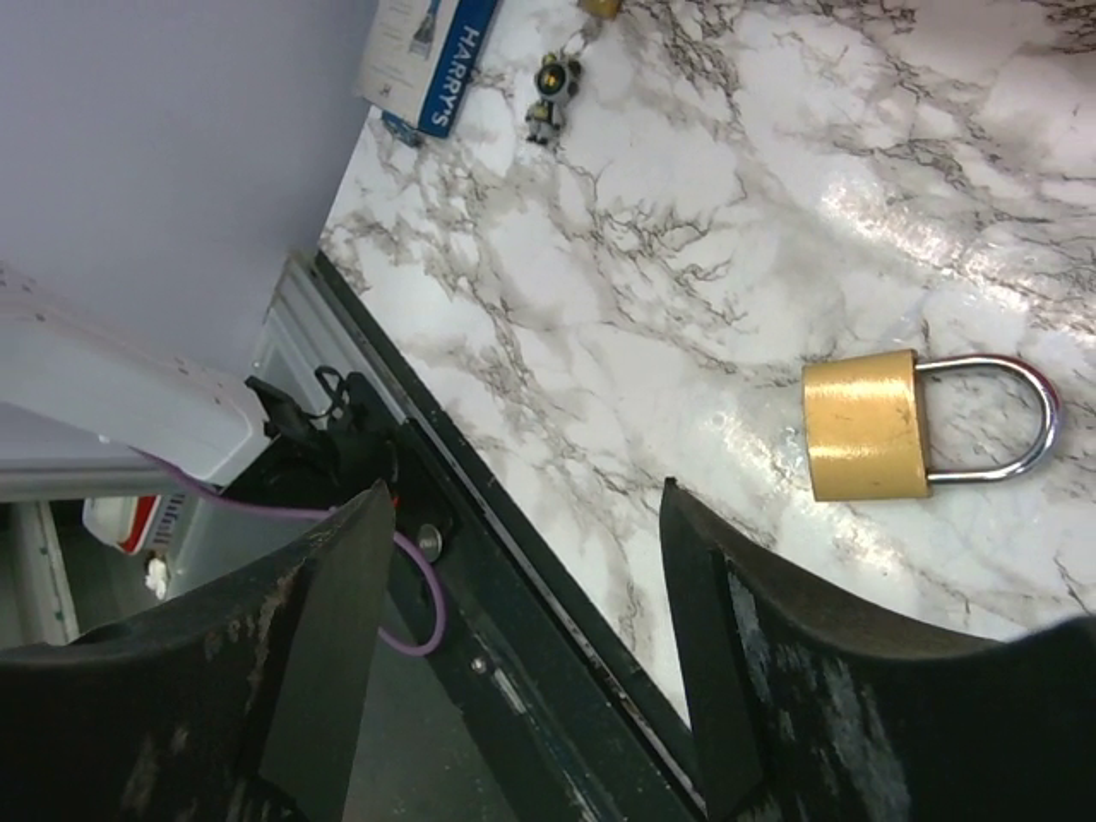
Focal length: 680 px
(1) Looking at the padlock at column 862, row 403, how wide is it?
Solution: 5.3 cm
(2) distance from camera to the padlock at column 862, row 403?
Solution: 30.5 cm
